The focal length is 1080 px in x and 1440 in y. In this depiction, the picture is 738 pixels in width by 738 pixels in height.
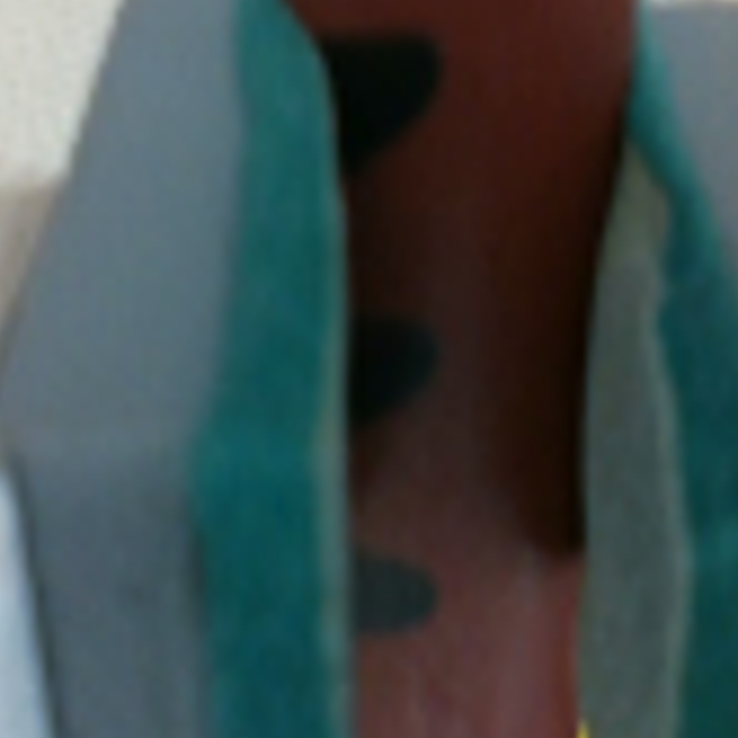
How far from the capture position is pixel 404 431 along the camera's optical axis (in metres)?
0.075

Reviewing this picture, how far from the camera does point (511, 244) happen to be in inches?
2.80

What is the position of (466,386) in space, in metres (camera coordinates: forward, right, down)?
(0.074, 0.007, 0.001)

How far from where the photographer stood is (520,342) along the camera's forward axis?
0.074 metres

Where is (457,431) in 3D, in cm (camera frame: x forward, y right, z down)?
(7.5, 0.6, 0.3)

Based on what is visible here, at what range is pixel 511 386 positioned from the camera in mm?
75

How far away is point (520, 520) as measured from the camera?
3.10 inches

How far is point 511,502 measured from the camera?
0.078m

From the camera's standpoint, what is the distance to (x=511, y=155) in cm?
6.9

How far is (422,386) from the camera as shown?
2.91 inches

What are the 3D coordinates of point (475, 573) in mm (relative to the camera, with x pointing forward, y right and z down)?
(80, 8, 11)

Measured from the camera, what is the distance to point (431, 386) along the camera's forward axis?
0.074m
